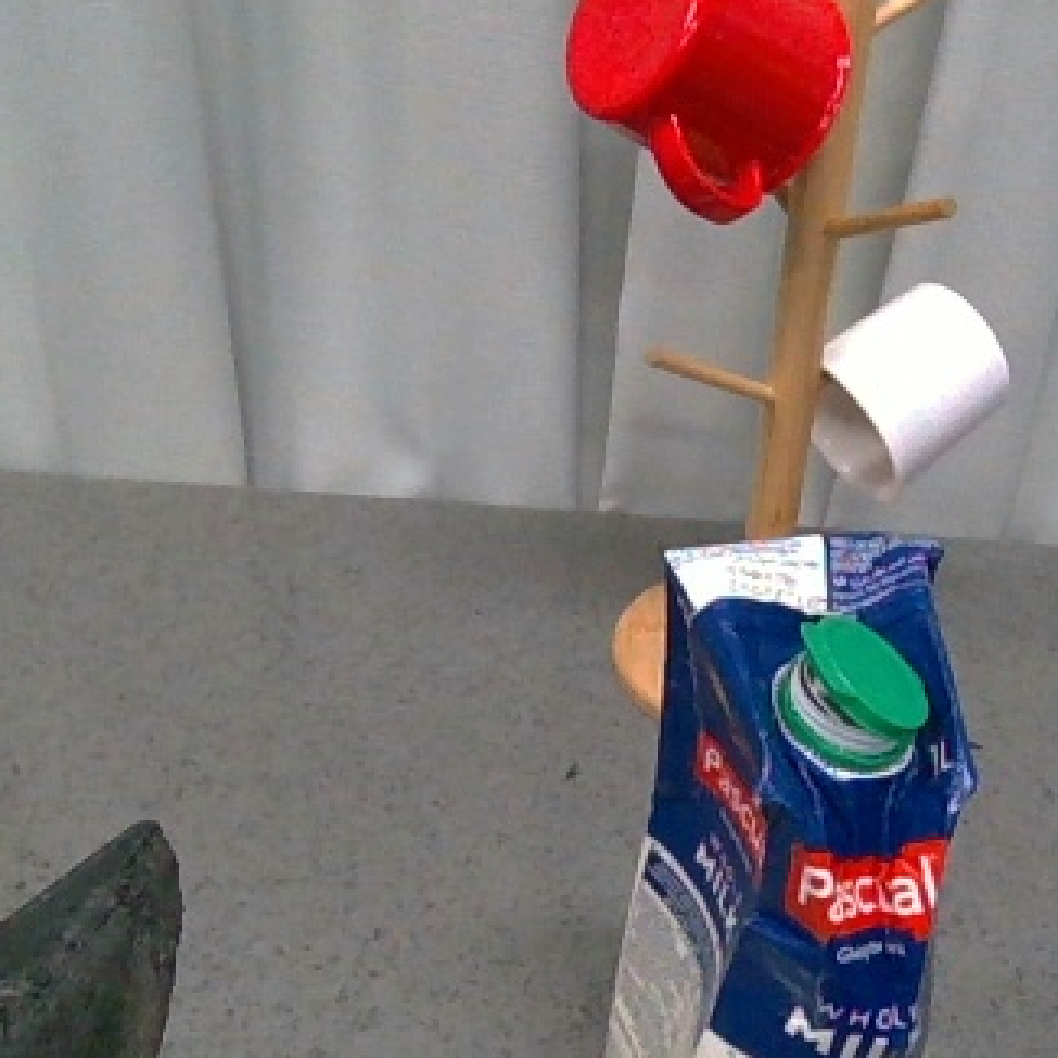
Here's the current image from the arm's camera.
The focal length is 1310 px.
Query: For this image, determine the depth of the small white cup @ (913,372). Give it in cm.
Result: ~51.7 cm
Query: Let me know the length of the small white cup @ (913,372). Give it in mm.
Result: ~90 mm
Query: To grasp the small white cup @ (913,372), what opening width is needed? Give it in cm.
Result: ~6.2 cm
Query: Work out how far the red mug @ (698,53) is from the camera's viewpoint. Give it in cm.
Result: ~39.7 cm
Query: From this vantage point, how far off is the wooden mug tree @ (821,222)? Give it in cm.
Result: ~47.7 cm
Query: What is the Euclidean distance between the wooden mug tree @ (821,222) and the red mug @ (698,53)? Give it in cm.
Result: ~9.9 cm
